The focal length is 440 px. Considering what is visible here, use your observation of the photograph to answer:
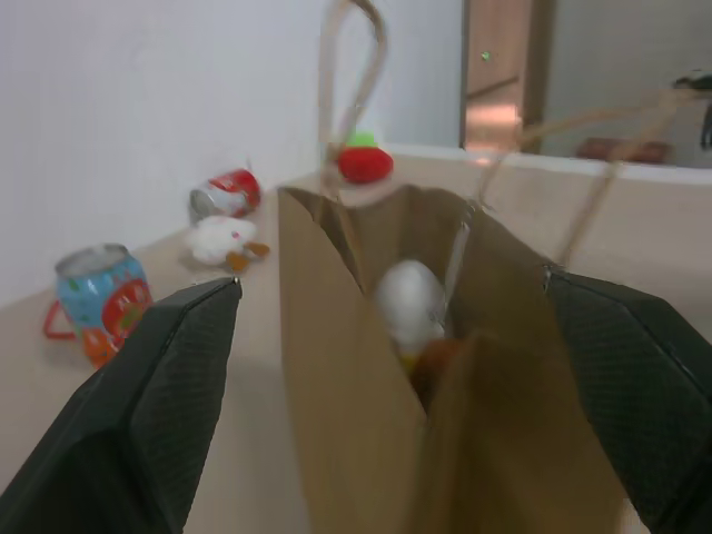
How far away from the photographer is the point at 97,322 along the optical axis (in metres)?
0.331

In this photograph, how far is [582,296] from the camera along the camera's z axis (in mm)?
88

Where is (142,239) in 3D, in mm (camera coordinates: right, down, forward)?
(-280, -41, 575)

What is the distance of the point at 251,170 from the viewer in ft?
2.316

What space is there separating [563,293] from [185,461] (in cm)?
8.1

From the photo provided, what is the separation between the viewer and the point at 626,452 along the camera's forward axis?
7.3cm

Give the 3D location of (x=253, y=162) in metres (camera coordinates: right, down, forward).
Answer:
(-0.166, -0.173, 0.704)

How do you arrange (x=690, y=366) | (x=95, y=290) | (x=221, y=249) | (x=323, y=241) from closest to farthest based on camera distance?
(x=690, y=366)
(x=323, y=241)
(x=95, y=290)
(x=221, y=249)

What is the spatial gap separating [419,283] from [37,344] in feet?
1.165

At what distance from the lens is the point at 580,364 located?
0.088 metres

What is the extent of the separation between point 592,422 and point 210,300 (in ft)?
0.252

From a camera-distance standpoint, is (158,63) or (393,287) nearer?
(393,287)

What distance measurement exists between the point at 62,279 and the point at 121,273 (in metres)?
0.039

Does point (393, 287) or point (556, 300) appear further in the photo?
point (393, 287)

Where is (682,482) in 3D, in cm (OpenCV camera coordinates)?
(4.6, 3.0, 6.2)

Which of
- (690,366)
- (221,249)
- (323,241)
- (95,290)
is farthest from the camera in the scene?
(221,249)

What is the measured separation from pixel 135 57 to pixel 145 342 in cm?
59.1

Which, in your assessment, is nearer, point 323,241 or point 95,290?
point 323,241

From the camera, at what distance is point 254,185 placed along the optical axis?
63.8 centimetres

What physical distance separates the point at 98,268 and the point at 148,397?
32.3 centimetres

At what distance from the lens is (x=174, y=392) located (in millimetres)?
66

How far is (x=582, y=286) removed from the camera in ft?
0.292

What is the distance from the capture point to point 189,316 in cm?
7.4
